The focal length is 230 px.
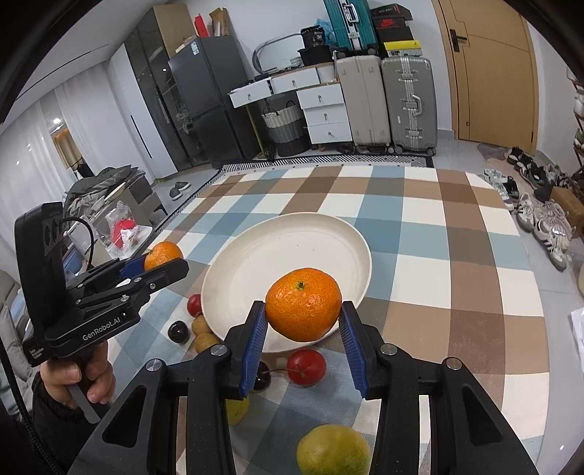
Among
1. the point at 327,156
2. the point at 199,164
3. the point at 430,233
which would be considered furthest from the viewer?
the point at 199,164

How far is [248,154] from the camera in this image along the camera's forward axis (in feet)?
7.496

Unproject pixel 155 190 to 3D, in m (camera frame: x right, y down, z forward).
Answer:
(-2.447, -1.039, 3.028)

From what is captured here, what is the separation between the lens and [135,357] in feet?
0.832

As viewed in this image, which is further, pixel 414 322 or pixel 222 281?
pixel 222 281

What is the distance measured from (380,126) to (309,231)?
169.6cm

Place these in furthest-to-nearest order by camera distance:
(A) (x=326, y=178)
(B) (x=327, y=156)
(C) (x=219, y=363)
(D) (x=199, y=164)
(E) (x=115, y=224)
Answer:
1. (D) (x=199, y=164)
2. (B) (x=327, y=156)
3. (E) (x=115, y=224)
4. (A) (x=326, y=178)
5. (C) (x=219, y=363)

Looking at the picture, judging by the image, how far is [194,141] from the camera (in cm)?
249.0

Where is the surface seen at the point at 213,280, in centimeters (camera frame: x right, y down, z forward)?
(-12.7, 3.9, 29.9)

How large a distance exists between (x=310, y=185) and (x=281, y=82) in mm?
1768

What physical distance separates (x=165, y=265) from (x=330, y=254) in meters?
0.210

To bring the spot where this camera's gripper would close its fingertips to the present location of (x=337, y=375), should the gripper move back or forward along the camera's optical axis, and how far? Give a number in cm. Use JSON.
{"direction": "forward", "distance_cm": 6.4}

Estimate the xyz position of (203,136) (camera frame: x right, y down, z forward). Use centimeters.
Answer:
(-119.6, -140.0, 224.4)

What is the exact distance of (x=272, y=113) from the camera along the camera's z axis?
5.990ft

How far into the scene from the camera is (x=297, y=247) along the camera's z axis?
1.091ft

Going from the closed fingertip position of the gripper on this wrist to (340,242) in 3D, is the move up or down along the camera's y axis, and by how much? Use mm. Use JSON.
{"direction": "up", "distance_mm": 50}

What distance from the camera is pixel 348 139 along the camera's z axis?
178.2cm

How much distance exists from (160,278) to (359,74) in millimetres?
1878

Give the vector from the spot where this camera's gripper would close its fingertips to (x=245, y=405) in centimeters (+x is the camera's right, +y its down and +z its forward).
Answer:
(-5.3, 10.2, 3.7)

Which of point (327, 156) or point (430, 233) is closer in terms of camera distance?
point (430, 233)

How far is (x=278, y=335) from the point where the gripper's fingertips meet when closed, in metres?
0.123

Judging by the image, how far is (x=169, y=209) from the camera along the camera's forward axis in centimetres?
211.4

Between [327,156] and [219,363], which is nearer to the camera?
[219,363]

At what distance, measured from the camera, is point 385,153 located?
1692mm

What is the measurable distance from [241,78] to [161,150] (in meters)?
1.786

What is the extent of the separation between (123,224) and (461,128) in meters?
2.785

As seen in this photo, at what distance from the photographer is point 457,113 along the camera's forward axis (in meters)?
1.477
